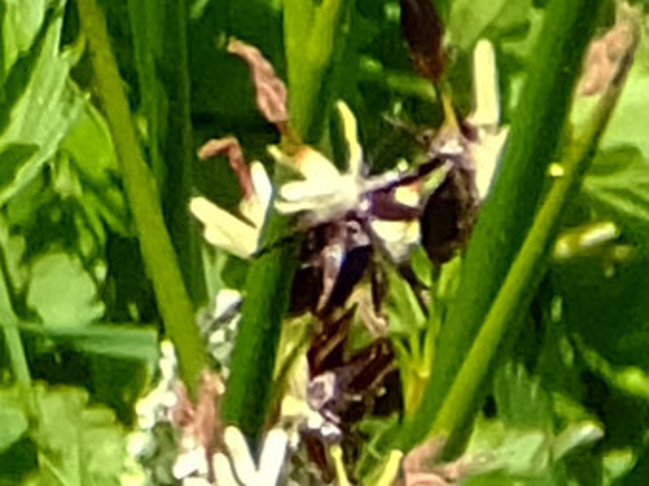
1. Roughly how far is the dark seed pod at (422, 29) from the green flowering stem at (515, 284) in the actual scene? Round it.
2 cm
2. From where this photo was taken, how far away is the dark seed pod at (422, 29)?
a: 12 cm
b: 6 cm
a
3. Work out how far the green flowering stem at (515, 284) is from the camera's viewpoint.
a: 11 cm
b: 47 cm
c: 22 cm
a
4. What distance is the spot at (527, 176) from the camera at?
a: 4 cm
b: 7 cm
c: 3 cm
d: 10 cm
d
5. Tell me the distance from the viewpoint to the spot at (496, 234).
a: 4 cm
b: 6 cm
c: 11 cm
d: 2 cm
c
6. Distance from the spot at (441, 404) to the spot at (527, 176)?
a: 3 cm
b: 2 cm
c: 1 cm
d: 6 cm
c
